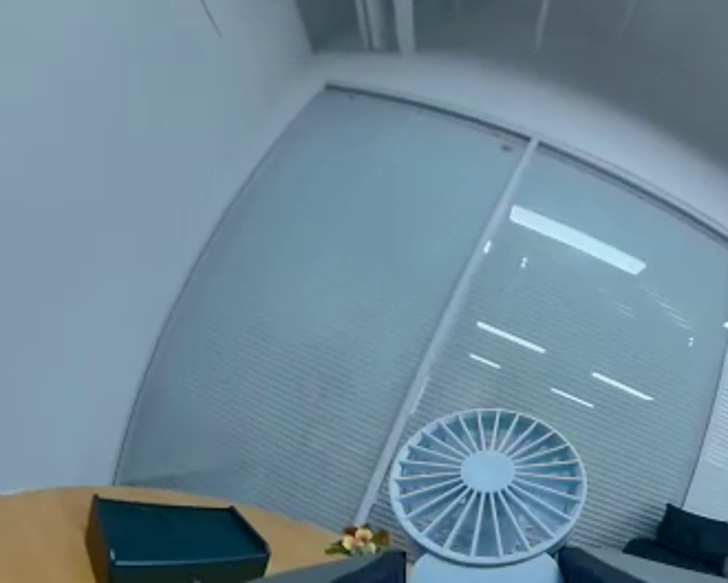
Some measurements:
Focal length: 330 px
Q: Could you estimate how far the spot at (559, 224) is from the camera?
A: around 120.9 centimetres
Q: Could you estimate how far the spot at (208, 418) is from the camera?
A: around 127.4 centimetres
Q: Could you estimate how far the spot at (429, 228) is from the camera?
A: around 133.1 centimetres
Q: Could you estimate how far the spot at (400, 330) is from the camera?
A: around 119.4 centimetres
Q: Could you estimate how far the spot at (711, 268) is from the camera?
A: around 95.8 centimetres
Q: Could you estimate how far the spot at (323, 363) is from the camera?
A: around 122.4 centimetres
